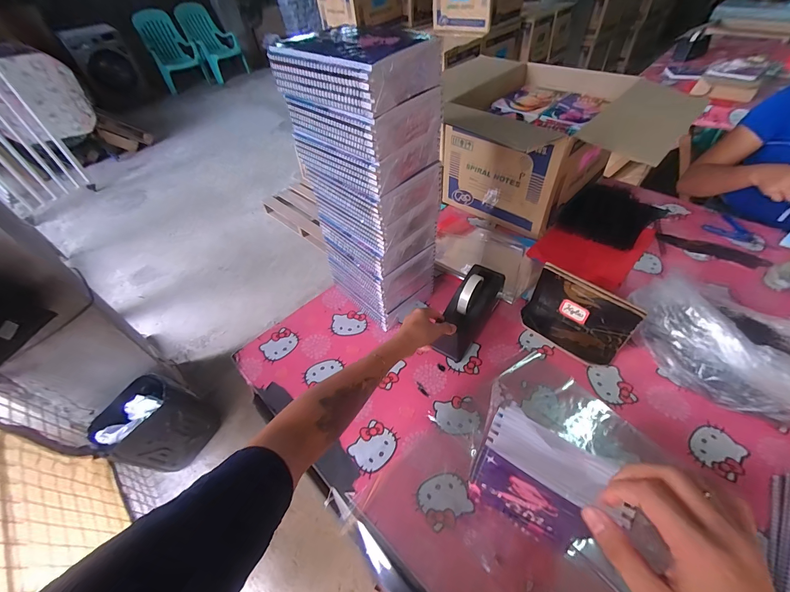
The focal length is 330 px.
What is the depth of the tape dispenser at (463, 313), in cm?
70.5
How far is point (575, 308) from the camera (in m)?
0.634
